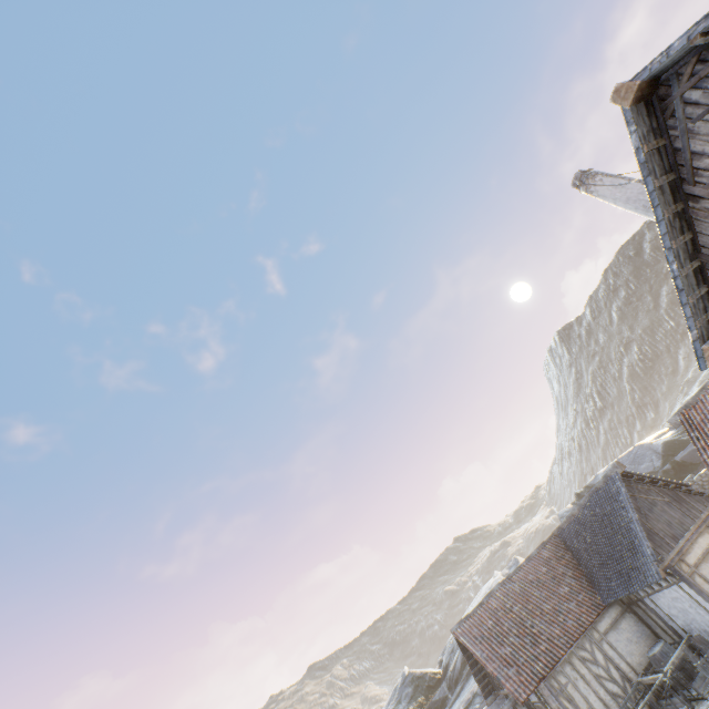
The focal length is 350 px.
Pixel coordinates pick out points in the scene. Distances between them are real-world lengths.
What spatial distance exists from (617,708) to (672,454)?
2152cm

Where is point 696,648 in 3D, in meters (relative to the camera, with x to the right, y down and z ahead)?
(12.28, 10.57, 12.73)

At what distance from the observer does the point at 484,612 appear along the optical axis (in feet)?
56.4

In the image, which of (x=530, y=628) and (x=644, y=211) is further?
(x=530, y=628)

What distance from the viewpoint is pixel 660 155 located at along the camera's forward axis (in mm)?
5598

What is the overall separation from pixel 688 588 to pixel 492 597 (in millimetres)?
8277

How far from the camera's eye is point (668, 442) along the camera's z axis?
28281mm

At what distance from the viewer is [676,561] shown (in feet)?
41.1

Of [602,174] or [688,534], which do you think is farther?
[688,534]

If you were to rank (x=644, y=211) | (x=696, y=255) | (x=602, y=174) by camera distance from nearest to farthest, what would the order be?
(x=696, y=255), (x=644, y=211), (x=602, y=174)

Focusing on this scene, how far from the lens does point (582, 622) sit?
14781mm

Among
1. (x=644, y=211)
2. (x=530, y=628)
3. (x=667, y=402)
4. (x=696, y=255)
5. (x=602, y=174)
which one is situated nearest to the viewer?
(x=696, y=255)

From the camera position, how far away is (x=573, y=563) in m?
17.5

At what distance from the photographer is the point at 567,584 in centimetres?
1666

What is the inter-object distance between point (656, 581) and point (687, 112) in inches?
565

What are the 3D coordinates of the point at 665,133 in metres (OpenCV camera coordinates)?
(4.90, -3.48, 5.59)

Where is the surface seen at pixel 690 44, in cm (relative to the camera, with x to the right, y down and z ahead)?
(436, -401, 459)

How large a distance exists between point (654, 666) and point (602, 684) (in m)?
2.06

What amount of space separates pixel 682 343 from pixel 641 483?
8298 centimetres

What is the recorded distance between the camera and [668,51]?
4750 mm

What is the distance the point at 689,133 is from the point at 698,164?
1.59ft

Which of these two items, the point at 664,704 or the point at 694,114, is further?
the point at 664,704

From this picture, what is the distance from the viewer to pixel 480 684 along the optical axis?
17266mm
